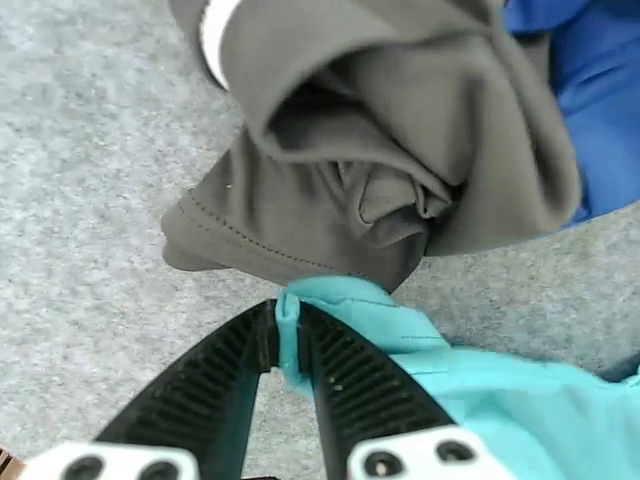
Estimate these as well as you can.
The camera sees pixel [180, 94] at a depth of 14.4 cm.
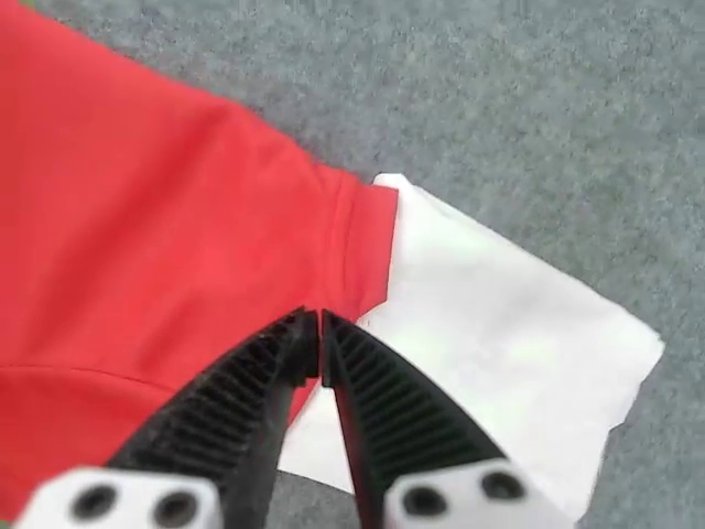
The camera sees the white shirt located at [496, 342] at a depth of 24.4 cm.
